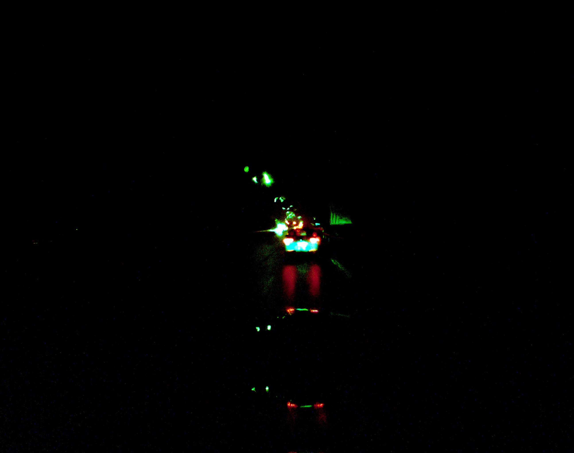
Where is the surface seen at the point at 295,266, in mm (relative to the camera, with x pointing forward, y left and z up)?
(9803, -196, -1847)

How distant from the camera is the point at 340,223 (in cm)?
2129

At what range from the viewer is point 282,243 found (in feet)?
32.8

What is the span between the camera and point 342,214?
21292 millimetres

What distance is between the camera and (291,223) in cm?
6193

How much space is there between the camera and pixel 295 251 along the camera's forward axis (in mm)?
9814

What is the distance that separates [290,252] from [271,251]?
398 cm

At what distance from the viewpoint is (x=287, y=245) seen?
392 inches

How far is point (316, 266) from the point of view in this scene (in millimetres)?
8254

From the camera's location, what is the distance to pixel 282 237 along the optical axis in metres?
10.1

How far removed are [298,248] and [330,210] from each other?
1231cm

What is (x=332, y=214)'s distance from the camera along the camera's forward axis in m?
21.3

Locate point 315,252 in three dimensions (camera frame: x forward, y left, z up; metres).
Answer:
(9.87, -1.13, -1.25)

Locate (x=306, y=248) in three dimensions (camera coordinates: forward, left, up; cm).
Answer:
(986, -69, -105)
